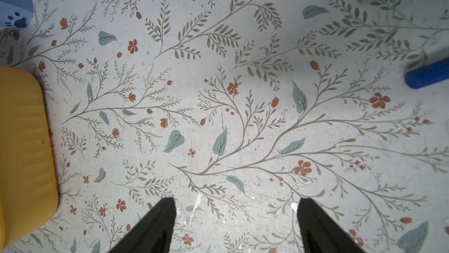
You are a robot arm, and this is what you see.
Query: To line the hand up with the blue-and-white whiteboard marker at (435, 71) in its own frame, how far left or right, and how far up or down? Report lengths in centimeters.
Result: 15.7 centimeters to the right and 5.1 centimeters up.
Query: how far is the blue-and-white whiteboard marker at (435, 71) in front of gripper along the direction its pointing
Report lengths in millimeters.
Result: 74 millimeters.
